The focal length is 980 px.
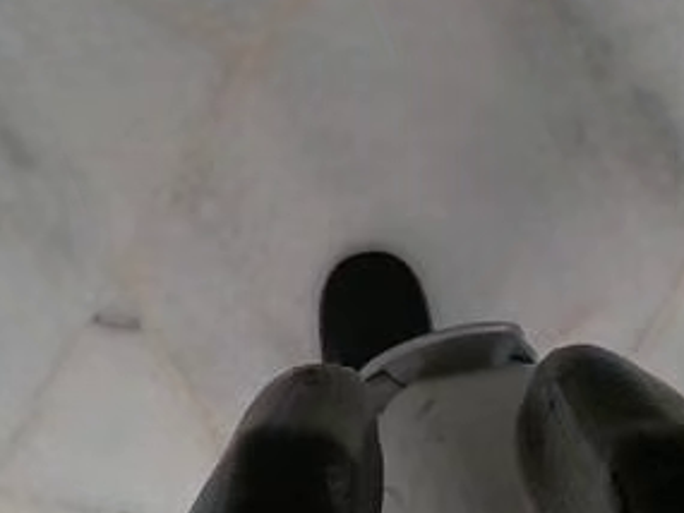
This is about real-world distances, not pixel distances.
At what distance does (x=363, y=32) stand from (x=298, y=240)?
0.142 m

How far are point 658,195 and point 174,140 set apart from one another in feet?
1.057

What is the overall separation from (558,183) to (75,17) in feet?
1.096

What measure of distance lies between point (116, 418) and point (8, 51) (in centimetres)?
25.2

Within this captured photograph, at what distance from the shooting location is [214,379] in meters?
0.654

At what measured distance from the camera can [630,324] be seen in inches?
25.43

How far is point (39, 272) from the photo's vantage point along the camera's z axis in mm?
658

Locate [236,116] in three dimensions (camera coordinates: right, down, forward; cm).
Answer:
(-6.9, -9.1, 65.2)

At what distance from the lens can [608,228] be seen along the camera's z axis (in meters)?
0.646

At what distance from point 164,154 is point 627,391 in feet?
1.937

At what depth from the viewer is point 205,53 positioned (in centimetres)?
65.3

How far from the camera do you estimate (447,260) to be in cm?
64.9

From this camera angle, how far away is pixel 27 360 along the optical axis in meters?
0.659

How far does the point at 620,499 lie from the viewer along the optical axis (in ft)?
0.229

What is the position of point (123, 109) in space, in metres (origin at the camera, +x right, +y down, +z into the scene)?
(-0.143, -0.096, 0.655)

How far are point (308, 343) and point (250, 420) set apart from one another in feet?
1.851

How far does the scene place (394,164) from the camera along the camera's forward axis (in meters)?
0.650

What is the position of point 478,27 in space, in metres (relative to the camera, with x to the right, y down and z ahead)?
(0.090, -0.149, 0.648)
